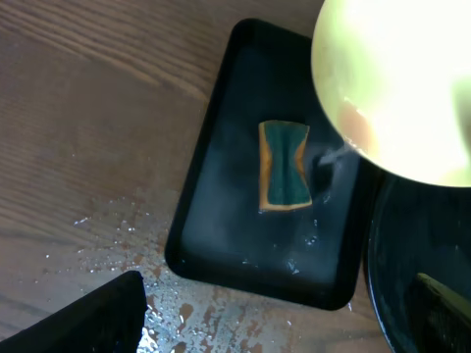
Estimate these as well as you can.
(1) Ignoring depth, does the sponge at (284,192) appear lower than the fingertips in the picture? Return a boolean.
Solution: False.
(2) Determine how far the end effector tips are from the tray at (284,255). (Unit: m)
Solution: It's 0.253 m.
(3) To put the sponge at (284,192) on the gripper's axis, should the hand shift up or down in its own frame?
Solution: You'd move down.
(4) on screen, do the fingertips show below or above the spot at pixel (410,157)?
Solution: The fingertips appear below the spot at pixel (410,157) in the image.
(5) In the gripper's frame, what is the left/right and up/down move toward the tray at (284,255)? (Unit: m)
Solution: You'd move 0.008 m to the right and 0.154 m down.
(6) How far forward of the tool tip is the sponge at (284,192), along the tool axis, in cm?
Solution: The sponge at (284,192) is 21.1 cm ahead.
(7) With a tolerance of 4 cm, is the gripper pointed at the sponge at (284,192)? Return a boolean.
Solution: false
